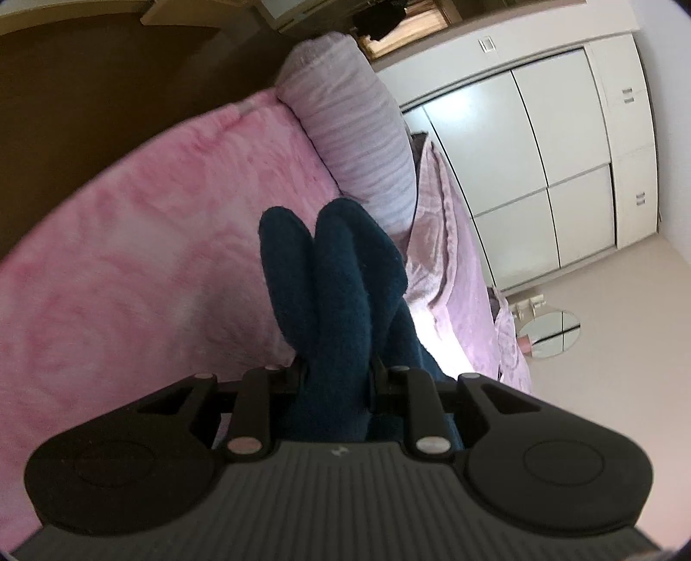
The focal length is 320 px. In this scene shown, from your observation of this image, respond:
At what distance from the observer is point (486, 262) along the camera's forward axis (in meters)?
2.362

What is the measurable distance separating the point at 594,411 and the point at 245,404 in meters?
2.399

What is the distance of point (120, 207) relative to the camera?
0.160 metres

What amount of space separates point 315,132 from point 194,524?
0.477 metres

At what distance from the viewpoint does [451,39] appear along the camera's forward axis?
55.56 inches

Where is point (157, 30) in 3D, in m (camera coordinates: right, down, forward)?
(-0.760, -1.039, 0.889)

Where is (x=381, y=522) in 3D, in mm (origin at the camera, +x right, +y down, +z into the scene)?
(7, 39, 41)

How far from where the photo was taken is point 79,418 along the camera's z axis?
0.101m

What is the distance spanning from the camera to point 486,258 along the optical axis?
2.342m

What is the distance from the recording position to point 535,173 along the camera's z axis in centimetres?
186.1

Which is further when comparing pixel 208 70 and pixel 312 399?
pixel 208 70

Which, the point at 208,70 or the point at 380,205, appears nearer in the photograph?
the point at 380,205

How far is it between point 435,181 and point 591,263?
2.655m

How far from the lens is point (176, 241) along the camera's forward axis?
0.196 metres

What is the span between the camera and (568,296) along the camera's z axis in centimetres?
219.6

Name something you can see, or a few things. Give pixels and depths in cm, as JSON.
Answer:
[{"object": "bed", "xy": [129, 241], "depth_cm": 16.1}, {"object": "striped bolster pillow", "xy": [354, 129], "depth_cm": 42.9}]

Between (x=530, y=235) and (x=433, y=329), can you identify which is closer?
(x=433, y=329)

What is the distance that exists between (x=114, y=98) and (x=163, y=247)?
0.928 meters
